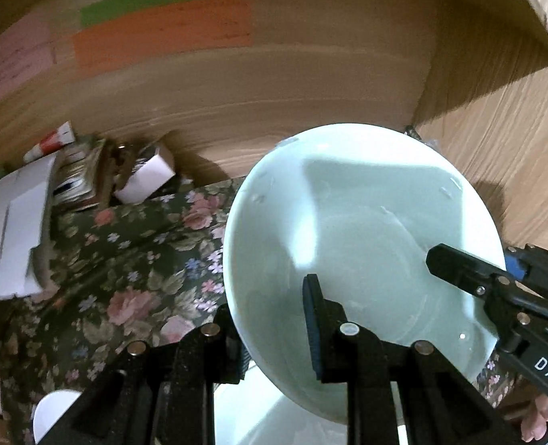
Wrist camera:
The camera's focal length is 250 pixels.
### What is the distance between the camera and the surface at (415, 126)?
0.385 m

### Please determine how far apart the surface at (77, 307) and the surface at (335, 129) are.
0.325 m

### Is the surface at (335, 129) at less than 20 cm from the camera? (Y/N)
Y

